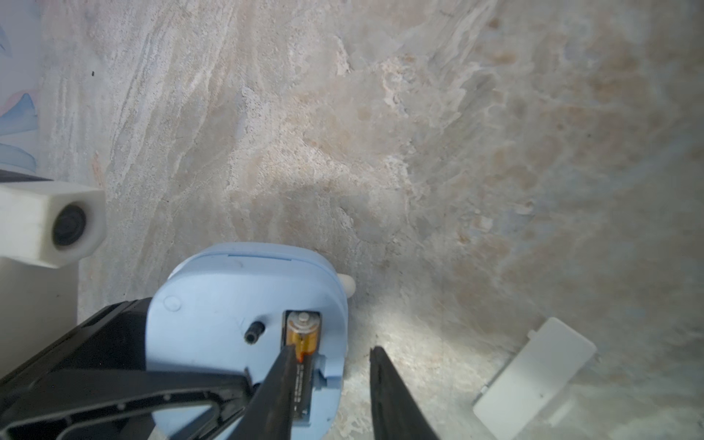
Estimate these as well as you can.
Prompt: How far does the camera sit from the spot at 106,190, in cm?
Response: It's roughly 28.0 cm from the lens.

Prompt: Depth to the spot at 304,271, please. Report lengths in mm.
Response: I'd estimate 112 mm.

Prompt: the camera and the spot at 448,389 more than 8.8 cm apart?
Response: yes

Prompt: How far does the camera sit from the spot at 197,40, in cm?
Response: That's 21.3 cm.

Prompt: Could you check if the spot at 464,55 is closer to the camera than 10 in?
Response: yes

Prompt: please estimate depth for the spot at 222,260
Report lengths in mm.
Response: Depth: 112 mm.

